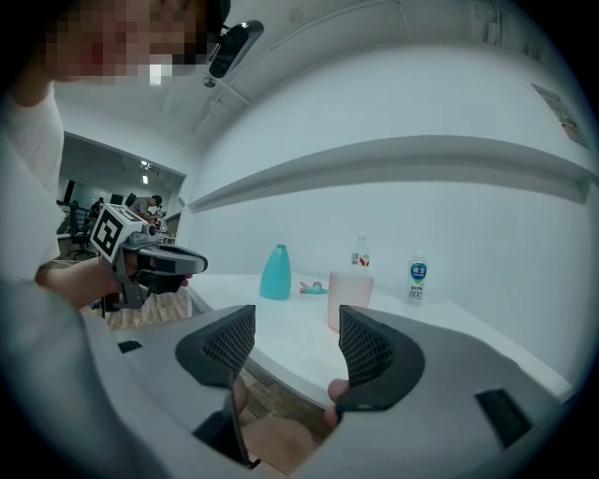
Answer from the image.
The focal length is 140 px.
[request] Is the spot at (x=379, y=209) at a shallower depth than the spot at (x=422, y=229)?
[reply] no
[request] Straight-line distance, the spot at (x=320, y=212) to the spot at (x=243, y=358)? Give it in centimeters. No need to be exact. Leave out the unit.
[reply] 87
[request] Looking at this photo, what's the depth of the spot at (x=334, y=240)? Give it in centimeters. No need to be exact. Leave out the unit.
[reply] 80
[request] Measure the spot at (x=357, y=119) to the spot at (x=334, y=240), straight line. Give it in centimeters. No need to be exact. Leave out the unit.
[reply] 76
[request] I'd like the distance from the camera to the spot at (x=357, y=119). Give it in centimeters. No need to be exact. Leave out the unit.
[reply] 66
[request] Estimate the camera's range to the spot at (x=243, y=358). Give it in centimeters. No need to be exact. Leave out the unit.
[reply] 7
[request] How far is the spot at (x=320, y=212) from where the picture was taken? Give it in centimeters. No need to be exact. Leave out the unit.
[reply] 89
[request] Say how far the spot at (x=422, y=229) is from the spot at (x=379, y=209). Give it in centimeters. No need to be exact. Leave out the unit.
[reply] 24
